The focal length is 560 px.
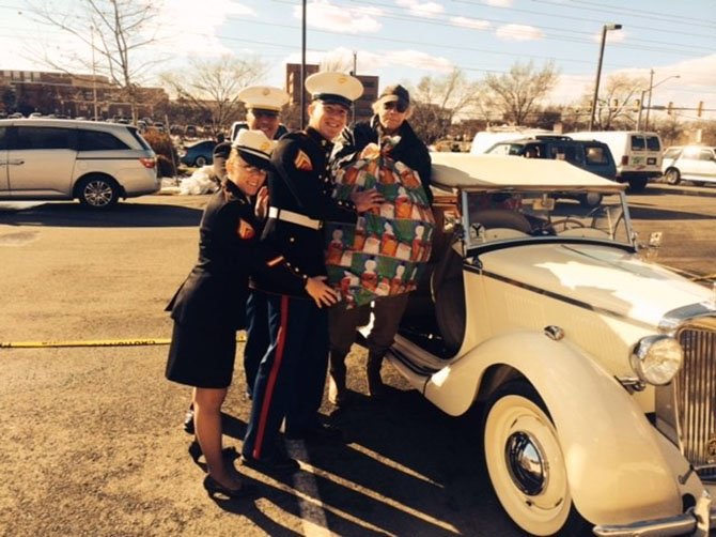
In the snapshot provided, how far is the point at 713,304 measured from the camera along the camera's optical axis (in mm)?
2795

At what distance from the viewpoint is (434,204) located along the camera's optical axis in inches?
162

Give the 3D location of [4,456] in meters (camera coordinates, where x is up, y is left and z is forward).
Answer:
(-1.11, 2.09, 3.33)

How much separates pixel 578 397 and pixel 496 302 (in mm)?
1011

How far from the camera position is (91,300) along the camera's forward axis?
637 centimetres

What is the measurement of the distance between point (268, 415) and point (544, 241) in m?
2.09

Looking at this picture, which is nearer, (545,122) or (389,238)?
(389,238)

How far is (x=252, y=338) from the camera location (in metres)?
3.79

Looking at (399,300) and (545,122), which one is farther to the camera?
(545,122)

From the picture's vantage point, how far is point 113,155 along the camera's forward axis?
12266 mm

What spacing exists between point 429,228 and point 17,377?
11.0 feet

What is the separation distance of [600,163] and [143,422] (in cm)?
1567

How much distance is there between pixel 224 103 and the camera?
3806 centimetres

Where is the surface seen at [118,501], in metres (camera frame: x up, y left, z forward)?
(-1.22, 1.26, 2.96)

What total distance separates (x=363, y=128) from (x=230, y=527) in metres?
2.73

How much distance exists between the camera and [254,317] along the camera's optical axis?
12.4ft

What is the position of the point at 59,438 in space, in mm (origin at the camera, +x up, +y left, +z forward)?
(-1064, 1877, 3539)

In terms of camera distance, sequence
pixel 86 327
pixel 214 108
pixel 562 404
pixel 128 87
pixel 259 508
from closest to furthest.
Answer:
pixel 562 404 < pixel 259 508 < pixel 86 327 < pixel 128 87 < pixel 214 108

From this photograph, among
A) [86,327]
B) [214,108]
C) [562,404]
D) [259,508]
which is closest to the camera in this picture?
[562,404]

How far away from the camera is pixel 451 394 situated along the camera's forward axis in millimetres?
3404

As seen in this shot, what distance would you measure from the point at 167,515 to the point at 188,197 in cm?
1353

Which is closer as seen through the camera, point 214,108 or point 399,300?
point 399,300

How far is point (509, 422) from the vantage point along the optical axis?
2986 mm
